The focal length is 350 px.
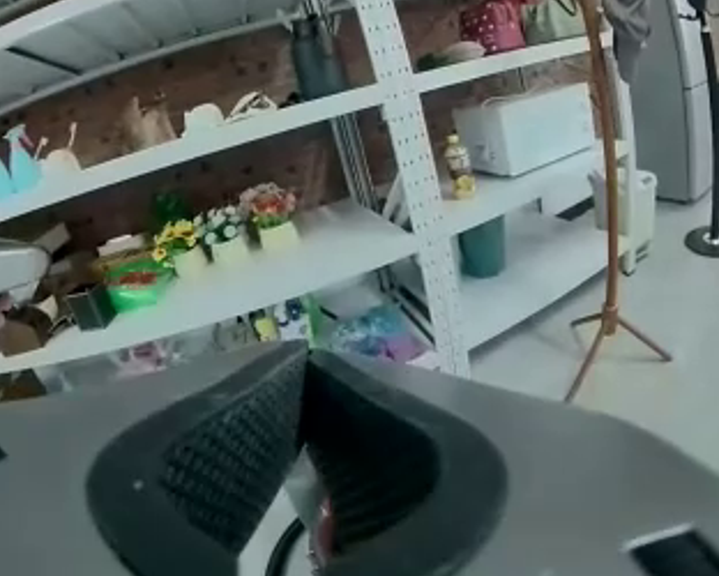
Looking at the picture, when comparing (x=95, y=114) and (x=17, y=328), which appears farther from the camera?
(x=95, y=114)

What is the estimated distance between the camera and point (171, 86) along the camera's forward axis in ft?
3.607

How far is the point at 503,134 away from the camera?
1.031 metres

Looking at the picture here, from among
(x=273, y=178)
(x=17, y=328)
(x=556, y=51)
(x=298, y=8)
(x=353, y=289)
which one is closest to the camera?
(x=17, y=328)

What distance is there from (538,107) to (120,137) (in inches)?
63.40

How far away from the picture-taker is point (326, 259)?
994mm

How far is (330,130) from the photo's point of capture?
1388 millimetres

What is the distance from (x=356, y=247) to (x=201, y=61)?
38.83 inches

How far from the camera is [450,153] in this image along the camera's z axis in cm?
101.4

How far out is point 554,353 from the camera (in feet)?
4.123

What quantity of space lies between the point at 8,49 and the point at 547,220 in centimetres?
228.1

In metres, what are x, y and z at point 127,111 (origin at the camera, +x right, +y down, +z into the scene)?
(-0.738, -0.522, 0.857)

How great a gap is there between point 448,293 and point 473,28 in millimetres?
916

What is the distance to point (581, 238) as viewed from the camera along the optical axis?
1.490 m

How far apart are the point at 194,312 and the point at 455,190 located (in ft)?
2.808

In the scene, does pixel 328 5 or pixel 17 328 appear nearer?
pixel 17 328

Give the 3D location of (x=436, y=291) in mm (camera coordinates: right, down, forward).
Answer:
(231, 15, 1068)

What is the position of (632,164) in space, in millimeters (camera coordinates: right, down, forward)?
(1128, -419, 1194)

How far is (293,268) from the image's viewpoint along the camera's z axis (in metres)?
0.983

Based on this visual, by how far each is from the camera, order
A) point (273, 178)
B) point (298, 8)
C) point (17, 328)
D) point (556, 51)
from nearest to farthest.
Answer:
point (17, 328) → point (556, 51) → point (298, 8) → point (273, 178)

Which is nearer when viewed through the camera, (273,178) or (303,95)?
(303,95)

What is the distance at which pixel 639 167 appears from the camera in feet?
6.036

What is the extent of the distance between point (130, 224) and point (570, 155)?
5.884ft
